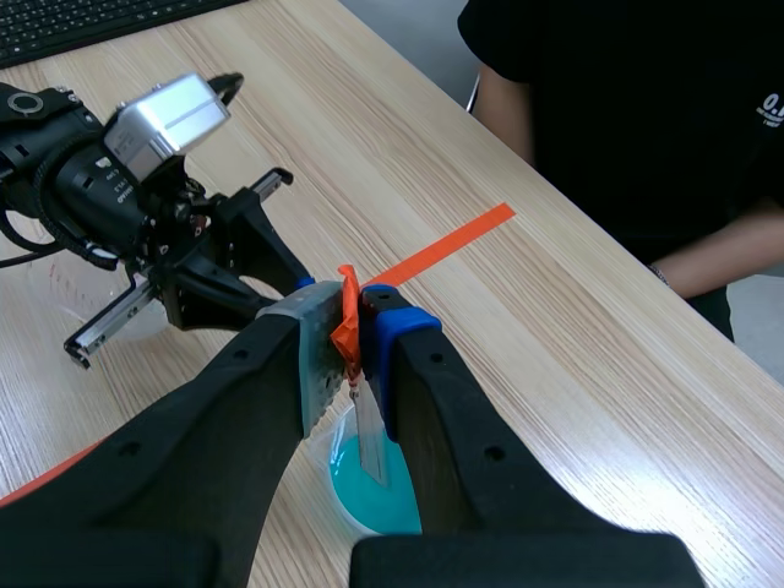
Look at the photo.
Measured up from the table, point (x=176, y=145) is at 10.2 inches.
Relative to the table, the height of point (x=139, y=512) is 13.3 inches.
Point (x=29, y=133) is 8.0 inches above the table.
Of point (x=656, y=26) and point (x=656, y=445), point (x=656, y=26) is higher.
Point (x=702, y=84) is 4.5 inches above the table.
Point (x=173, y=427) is 13.0 inches above the table.
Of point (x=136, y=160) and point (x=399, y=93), point (x=399, y=93) is lower.
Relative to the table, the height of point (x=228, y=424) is 12.7 inches.
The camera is 15.8 inches above the table.
